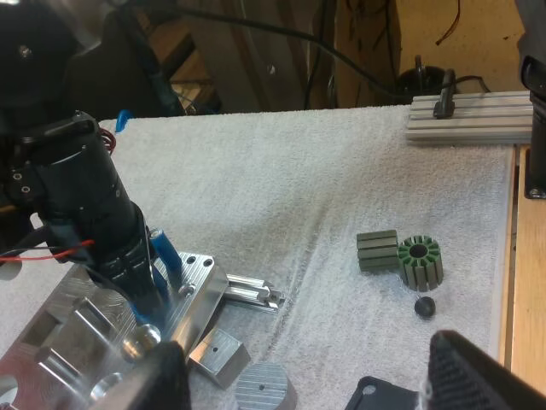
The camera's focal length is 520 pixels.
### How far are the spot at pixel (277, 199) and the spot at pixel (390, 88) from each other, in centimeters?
109.5 centimeters

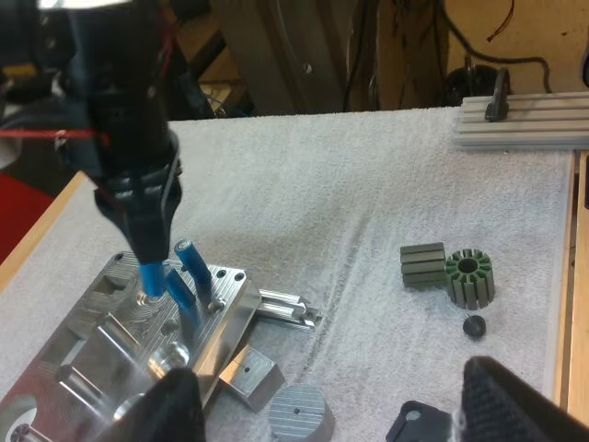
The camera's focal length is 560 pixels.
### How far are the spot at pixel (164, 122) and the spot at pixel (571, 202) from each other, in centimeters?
41.1 centimeters

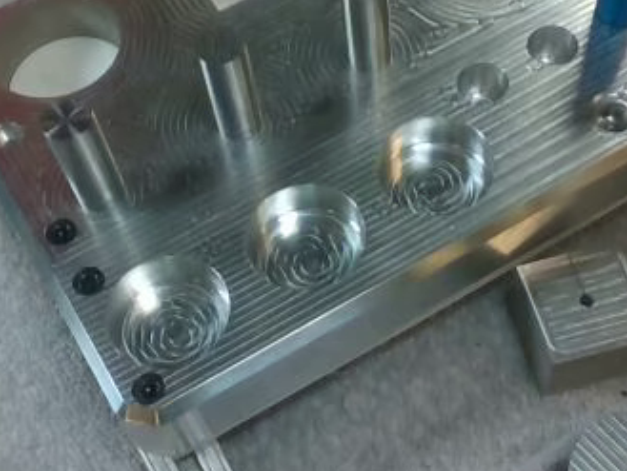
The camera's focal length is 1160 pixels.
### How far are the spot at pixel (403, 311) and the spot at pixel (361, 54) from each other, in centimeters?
9.4 centimeters

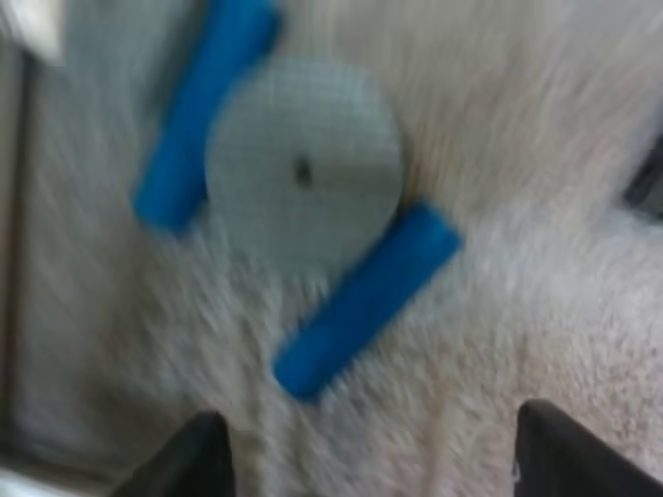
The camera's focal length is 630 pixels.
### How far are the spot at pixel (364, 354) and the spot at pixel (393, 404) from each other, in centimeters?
1.8 centimeters

